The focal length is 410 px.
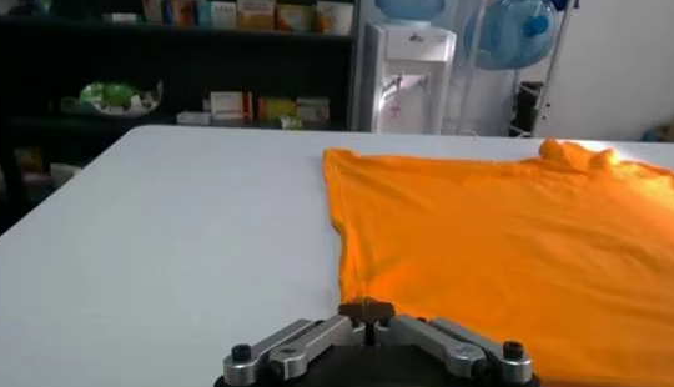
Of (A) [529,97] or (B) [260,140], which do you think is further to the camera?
(A) [529,97]

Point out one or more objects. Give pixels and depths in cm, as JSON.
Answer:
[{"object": "shirt", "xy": [541, 264], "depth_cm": 38.5}]

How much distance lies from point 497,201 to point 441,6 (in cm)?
130.0

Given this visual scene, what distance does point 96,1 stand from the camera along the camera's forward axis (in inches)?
67.50

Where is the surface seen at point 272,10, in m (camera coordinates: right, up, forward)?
(-0.255, 0.725, 1.671)

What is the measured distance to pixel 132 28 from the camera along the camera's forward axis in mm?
1567

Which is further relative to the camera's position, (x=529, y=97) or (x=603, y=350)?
(x=529, y=97)

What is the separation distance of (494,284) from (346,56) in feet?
5.254

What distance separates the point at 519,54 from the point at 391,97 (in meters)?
0.488

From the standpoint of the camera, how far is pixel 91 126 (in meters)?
1.620

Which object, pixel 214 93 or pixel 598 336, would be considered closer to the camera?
pixel 598 336

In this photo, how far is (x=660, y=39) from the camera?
6.301 feet

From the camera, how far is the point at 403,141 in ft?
2.228

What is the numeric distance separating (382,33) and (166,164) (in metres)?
1.132

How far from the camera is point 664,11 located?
1.869 meters

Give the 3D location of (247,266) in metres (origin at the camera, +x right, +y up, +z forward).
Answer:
(-0.080, -0.066, 0.367)

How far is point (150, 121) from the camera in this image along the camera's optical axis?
1697 mm

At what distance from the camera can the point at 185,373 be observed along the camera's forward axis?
26.4 centimetres
